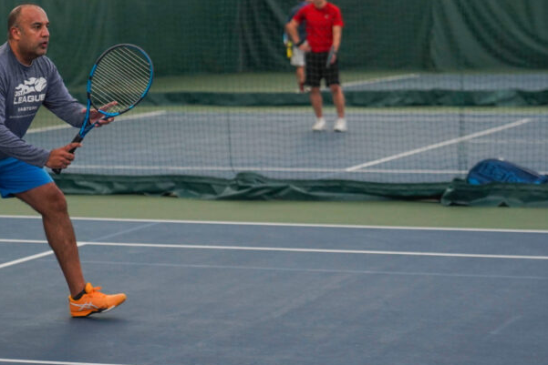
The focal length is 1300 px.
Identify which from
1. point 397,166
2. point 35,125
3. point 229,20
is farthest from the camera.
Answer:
point 229,20

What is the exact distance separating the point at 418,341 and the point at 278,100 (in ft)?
37.1

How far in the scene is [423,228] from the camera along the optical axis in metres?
8.78

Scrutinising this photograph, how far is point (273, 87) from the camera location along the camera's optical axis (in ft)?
75.5

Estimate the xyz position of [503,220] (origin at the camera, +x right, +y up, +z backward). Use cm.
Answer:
(157, -26, -903)

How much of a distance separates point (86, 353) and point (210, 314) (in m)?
0.88

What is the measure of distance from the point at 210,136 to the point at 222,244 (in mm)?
7072

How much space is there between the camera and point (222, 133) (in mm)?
15563

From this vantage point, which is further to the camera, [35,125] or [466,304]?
[35,125]

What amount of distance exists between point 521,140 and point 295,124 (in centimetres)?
360

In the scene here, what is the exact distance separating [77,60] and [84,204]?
42.2ft

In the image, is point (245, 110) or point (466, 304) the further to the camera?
point (245, 110)

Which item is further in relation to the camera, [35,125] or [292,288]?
[35,125]

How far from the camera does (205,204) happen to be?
1000cm

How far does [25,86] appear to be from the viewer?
5.80 metres

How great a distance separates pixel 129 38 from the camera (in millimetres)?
24354

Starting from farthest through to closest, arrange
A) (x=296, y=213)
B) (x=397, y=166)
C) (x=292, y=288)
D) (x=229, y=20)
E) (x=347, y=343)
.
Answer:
(x=229, y=20), (x=397, y=166), (x=296, y=213), (x=292, y=288), (x=347, y=343)

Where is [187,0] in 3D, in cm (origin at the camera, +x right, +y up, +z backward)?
(-174, 366, -2599)

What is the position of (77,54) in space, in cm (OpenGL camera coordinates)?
(-342, 223, -2243)

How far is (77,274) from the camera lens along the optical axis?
239 inches

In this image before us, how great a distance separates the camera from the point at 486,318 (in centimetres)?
609

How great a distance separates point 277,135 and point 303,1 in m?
4.90

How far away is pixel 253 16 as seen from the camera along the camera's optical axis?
28.2m
